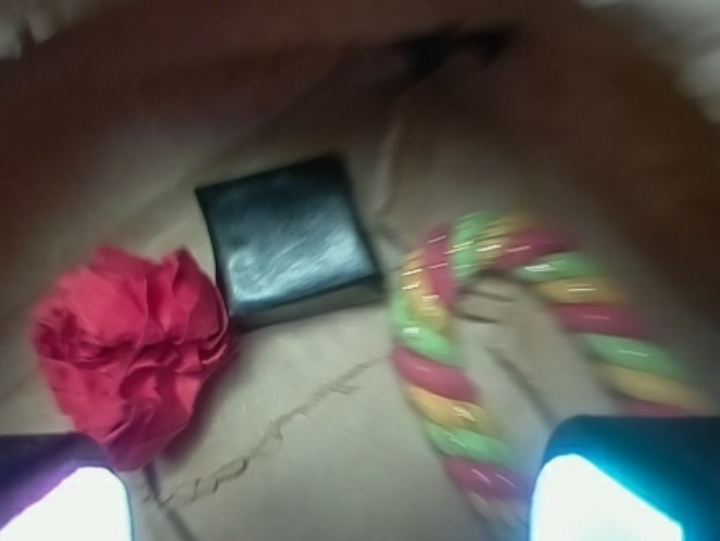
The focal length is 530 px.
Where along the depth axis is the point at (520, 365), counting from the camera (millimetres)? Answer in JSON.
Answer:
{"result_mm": 151}
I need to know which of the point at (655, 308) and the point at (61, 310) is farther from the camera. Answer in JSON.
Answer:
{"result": "point at (655, 308)"}
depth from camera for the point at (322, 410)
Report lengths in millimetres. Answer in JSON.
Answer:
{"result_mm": 152}
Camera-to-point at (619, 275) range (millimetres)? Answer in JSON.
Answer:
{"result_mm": 153}
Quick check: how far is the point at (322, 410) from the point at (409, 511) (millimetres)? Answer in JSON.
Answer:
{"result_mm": 37}
